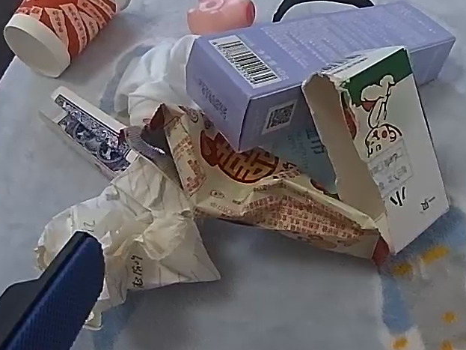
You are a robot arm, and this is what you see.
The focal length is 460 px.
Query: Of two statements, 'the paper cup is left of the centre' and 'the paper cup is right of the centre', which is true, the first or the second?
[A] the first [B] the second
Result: A
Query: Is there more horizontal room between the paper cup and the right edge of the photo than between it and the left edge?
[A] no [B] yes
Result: B
